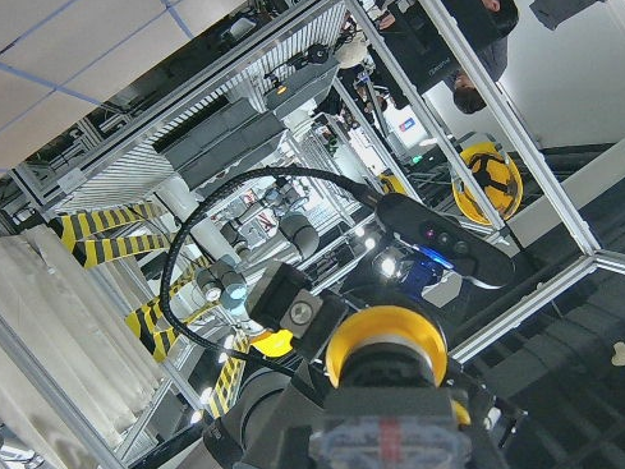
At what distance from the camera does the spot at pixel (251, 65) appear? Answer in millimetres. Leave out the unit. 1935
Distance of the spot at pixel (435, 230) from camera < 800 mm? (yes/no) Yes.
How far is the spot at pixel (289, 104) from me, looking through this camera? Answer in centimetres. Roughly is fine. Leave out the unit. 249
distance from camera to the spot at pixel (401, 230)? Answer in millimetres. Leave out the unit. 332
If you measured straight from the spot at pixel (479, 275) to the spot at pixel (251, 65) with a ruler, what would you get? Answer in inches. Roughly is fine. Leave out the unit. 68
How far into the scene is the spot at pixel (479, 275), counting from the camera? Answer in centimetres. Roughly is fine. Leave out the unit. 33
